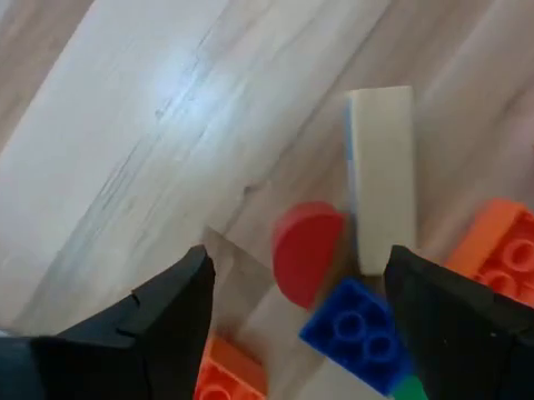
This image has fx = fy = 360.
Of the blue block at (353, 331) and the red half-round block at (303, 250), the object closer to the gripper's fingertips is the red half-round block.
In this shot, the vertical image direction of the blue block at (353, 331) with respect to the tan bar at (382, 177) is down.
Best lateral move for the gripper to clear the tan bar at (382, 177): left.
